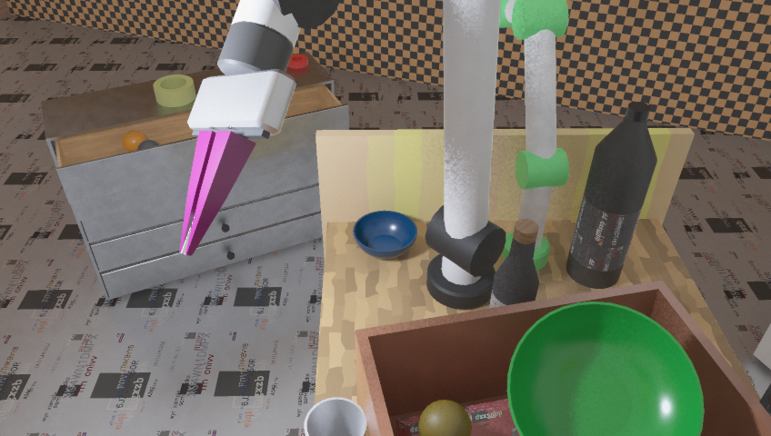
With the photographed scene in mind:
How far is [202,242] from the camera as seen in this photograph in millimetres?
2133

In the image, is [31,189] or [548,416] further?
[31,189]

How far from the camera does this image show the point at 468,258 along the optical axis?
0.935m

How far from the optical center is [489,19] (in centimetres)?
71.5

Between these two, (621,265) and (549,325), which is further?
(621,265)

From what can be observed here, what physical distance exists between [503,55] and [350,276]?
91.30 inches

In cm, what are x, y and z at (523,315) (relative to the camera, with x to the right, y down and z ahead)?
(16.8, 11.9, 78.2)

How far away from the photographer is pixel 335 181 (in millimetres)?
1121

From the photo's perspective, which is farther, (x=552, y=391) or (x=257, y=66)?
(x=552, y=391)

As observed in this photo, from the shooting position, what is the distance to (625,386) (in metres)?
0.719

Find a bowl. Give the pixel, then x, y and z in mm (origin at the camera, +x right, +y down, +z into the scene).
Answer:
(385,233), at (-1, 28, 1144)

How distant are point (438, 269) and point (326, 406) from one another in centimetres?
33.7

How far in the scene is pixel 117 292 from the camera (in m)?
2.102

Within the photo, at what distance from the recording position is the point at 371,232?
114.0cm

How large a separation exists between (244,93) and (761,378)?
74.10 inches

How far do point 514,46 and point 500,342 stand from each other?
2509 mm

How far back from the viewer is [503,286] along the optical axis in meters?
0.848

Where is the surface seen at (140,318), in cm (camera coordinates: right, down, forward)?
(-78.5, 32.2, 205.4)
